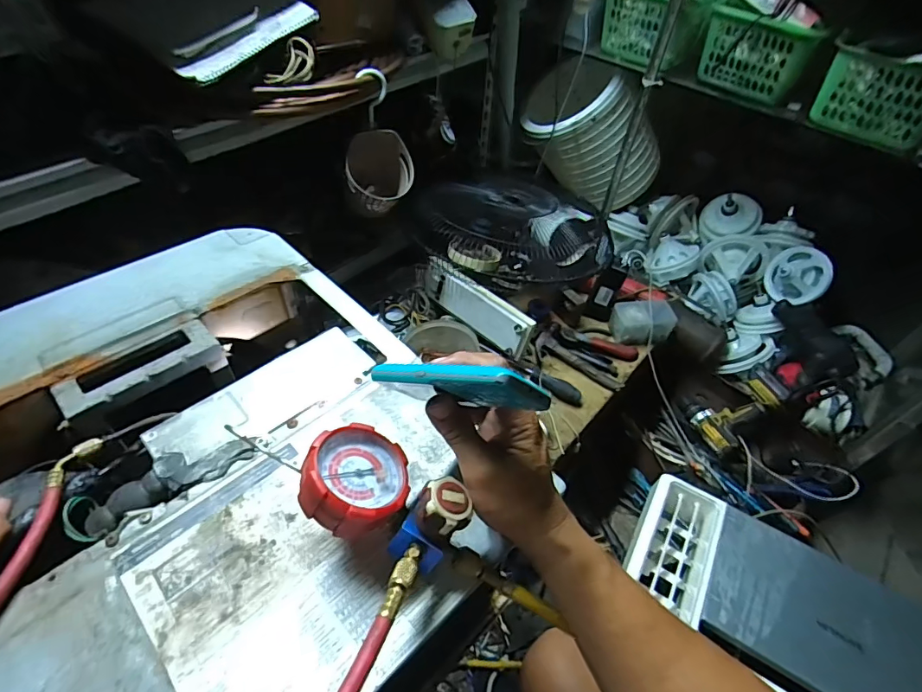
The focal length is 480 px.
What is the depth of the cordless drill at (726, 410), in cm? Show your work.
Endpoints: (699, 435), (769, 371)
Physical size ≈ 23.5 cm
Size in pixels = √((769 - 699)² + (435 - 371)²) = 95 px
Distance from the camera = focal length × physical size / size in pixels = 480 × 23.5 / 95 = 118.7 cm
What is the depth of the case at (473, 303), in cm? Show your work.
Endpoints: (423, 276), (528, 342)
Physical size ≈ 26.9 cm
Size in pixels = √((528 - 423)² + (342 - 276)²) = 124 px
Distance from the camera = focal length × physical size / size in pixels = 480 × 26.9 / 124 = 104.1 cm
